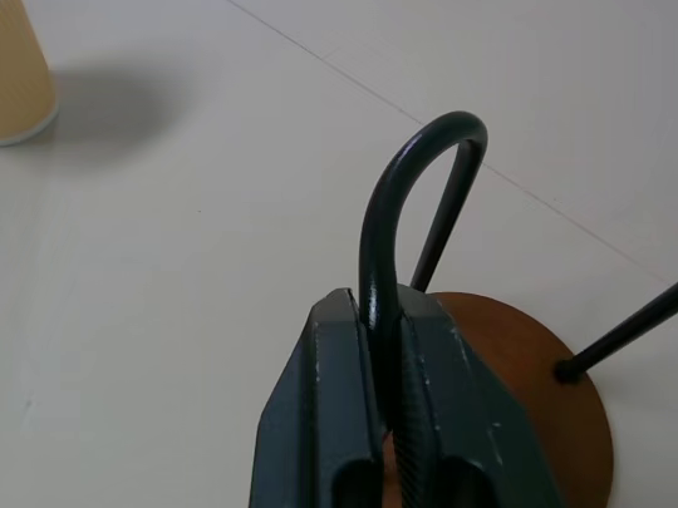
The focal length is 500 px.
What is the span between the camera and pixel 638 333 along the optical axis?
5.84 inches

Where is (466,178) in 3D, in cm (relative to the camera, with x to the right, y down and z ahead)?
(3.1, -1.8, 12.1)

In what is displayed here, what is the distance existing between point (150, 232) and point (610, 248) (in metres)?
0.224

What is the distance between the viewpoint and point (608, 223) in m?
0.257

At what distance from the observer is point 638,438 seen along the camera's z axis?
0.202 meters

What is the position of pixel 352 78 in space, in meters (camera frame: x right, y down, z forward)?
(0.008, -0.104, 0.291)

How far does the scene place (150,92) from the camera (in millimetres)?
270

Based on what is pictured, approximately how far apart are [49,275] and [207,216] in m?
0.074

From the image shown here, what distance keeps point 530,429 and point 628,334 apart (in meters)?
0.110

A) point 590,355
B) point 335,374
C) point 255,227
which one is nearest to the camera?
point 335,374

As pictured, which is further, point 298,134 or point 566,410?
point 298,134

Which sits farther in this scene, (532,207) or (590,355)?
(532,207)

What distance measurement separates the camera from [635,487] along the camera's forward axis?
0.194 meters

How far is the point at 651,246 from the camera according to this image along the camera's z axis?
0.826ft

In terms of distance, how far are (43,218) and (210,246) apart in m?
0.081

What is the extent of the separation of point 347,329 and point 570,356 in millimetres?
162

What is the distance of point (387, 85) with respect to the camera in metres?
0.291

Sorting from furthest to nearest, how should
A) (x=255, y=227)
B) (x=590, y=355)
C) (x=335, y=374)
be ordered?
(x=255, y=227) → (x=590, y=355) → (x=335, y=374)

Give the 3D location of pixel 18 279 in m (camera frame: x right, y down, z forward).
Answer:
(-0.141, 0.011, 0.209)

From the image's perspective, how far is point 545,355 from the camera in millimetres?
204

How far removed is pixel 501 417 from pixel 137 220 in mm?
206

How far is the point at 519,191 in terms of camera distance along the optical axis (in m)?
0.262

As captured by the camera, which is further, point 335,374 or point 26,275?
point 26,275
